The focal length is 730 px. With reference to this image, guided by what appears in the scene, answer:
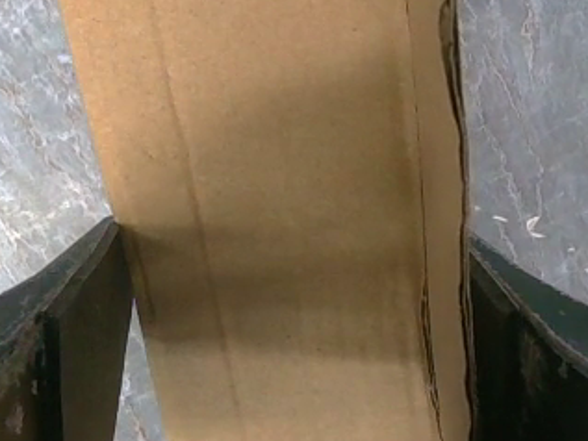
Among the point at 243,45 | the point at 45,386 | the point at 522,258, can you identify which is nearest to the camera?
the point at 45,386

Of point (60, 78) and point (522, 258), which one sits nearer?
point (60, 78)

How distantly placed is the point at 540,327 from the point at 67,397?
6.4cm

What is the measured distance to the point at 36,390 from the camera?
3.59 inches

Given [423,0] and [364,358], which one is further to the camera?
[364,358]

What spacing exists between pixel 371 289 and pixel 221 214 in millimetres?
31

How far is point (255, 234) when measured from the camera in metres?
0.14

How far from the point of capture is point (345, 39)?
0.394 feet

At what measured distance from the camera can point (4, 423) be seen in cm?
8.2

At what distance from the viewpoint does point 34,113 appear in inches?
11.70

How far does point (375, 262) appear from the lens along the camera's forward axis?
0.14 meters

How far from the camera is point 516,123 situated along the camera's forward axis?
0.34 m

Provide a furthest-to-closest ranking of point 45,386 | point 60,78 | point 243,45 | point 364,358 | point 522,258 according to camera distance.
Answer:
1. point 522,258
2. point 60,78
3. point 364,358
4. point 243,45
5. point 45,386

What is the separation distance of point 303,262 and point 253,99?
3.2 centimetres

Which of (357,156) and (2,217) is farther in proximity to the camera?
(2,217)

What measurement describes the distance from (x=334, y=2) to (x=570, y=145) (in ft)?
0.86

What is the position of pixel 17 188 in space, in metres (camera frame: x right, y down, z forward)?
(-0.116, -0.014, 0.304)

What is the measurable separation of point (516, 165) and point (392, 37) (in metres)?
0.24

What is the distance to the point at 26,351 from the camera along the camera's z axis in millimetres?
88

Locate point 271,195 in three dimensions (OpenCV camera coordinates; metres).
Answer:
(-0.004, -0.005, 0.132)

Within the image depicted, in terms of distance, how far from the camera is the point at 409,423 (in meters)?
0.15

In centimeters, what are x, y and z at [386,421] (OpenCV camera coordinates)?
(1.8, 3.9, 14.8)

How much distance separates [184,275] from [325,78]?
0.152 feet
